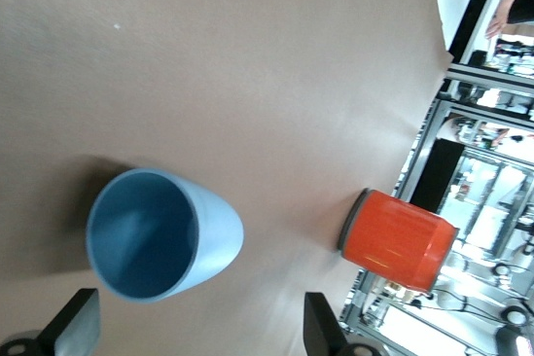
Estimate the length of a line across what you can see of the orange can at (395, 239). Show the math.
Real size ≈ 16.4 cm
Edge pixels: (380, 274), (411, 204)
Size in pixels = sqrt((411 - 380)^2 + (274 - 204)^2) = 77 px
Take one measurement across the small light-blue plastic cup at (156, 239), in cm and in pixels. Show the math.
Real size ≈ 9.4 cm
Edge pixels: (92, 207), (220, 271)
Size in pixels = sqrt((220 - 92)^2 + (271 - 207)^2) = 143 px
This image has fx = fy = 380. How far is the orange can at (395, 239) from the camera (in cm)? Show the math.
Depth = focal length * real size / size in pixels = 380 * 16.4 / 77 = 80.9 cm
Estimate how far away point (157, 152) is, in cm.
26.9
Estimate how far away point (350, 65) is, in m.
0.511
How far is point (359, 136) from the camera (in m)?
0.670
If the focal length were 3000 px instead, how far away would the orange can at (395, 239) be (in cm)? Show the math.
Depth = focal length * real size / size in pixels = 3000 * 16.4 / 77 = 639.0 cm
